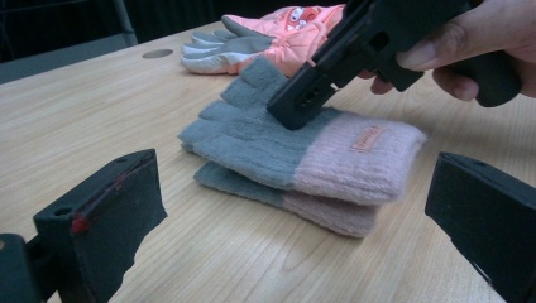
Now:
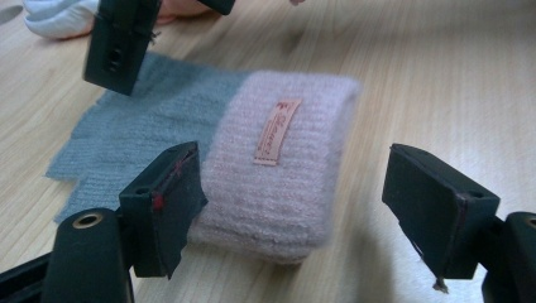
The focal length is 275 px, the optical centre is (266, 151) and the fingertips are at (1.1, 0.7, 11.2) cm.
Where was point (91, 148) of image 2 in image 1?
[216, 126]
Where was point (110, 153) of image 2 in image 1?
[232, 130]
